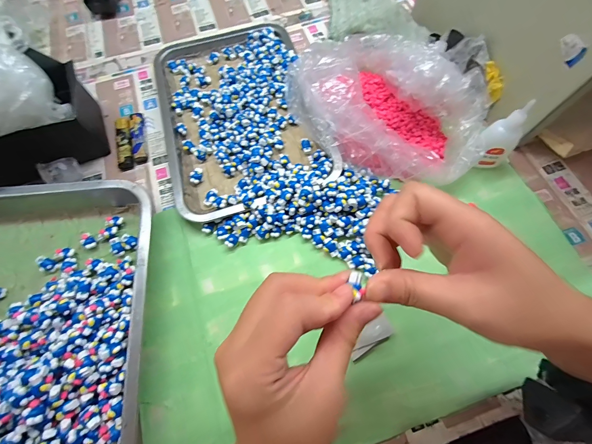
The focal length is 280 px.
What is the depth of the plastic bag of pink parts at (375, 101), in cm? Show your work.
Edge pixels: (288, 107), (486, 107)
True span ≈ 24.2 cm
Apparent span = 486 − 288 = 198 px
Depth = focal length × true span / apparent span = 280 × 24.2 / 198 = 34.2 cm
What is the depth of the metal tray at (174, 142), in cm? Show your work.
Edge pixels: (220, 32), (220, 219)
True span ≈ 26.4 cm
Apparent span = 219 − 32 = 187 px
Depth = focal length × true span / apparent span = 280 × 26.4 / 187 = 39.5 cm
